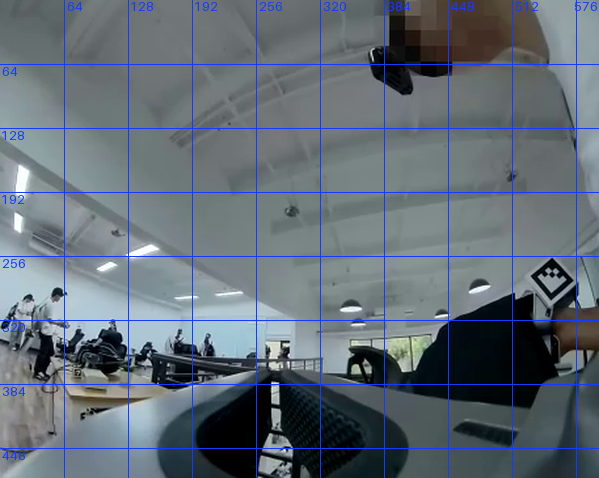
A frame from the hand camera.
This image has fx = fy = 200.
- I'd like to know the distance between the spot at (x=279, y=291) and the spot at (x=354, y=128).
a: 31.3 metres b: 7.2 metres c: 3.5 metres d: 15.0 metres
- c
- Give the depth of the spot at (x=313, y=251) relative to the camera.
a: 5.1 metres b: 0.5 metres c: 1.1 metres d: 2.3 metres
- a
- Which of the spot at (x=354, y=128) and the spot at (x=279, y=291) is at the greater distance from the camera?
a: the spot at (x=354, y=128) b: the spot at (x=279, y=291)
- b
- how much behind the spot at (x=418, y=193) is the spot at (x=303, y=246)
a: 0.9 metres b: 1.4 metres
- b
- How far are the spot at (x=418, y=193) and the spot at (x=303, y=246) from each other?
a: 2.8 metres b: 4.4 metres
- a
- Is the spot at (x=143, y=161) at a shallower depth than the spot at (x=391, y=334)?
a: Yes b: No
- a
